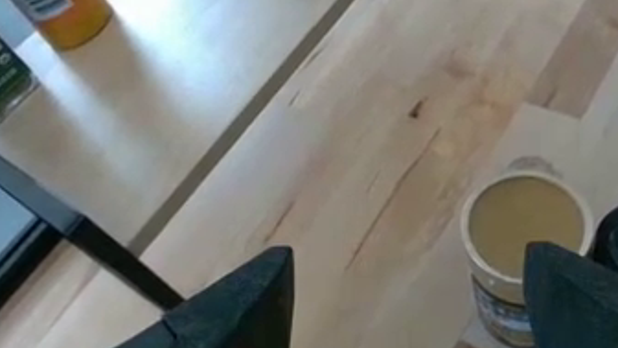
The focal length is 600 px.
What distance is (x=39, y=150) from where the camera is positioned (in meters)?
0.34

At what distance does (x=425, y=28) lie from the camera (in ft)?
1.66

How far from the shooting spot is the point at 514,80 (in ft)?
1.47

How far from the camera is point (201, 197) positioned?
47.9 cm

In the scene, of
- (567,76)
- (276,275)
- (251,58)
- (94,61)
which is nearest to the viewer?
(276,275)

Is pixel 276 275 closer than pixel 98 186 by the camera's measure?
Yes

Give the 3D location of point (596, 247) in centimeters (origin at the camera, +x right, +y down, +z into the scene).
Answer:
(12.9, 3.3, 25.8)

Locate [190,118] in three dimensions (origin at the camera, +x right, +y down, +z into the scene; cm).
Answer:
(-6.2, -2.9, 31.7)

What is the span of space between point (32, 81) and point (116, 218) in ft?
0.44

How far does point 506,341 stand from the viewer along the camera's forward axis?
33.2 cm

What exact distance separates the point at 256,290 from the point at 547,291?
0.05 m

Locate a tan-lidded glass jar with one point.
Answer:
[517, 216]

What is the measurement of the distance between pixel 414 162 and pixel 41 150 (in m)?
0.24

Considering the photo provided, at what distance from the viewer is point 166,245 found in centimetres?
46.3

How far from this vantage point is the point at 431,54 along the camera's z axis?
48.7 centimetres

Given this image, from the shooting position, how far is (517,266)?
256 mm

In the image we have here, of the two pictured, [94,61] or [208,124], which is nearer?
[208,124]

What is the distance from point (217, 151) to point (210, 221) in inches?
6.56
